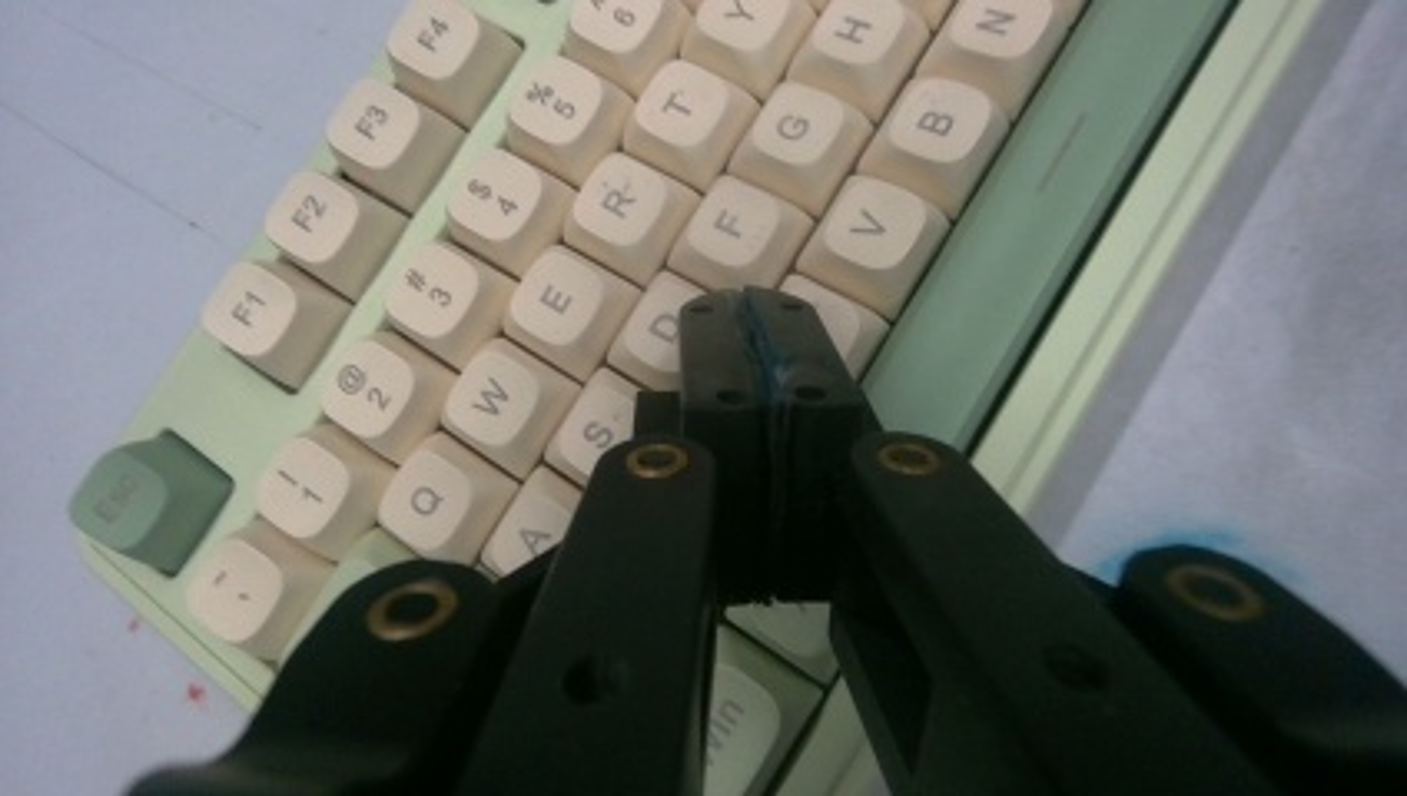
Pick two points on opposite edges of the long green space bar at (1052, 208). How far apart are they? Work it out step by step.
Physical span ≈ 2.2 cm
Endpoints: (989, 171), (1092, 232)
Span in pixels = √((1092 − 989)² + (232 − 171)²) = 120 px
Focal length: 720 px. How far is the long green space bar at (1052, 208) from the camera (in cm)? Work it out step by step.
Distance = focal length × physical span ÷ span in pixels = 720 × 2.2 ÷ 120 = 13.2 cm
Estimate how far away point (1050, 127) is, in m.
0.136
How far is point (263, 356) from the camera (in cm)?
15.1
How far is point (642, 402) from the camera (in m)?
0.107
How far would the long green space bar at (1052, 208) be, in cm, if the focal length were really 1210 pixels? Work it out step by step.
Distance = focal length × physical span ÷ span in pixels = 1210 × 2.2 ÷ 120 = 22.2 cm
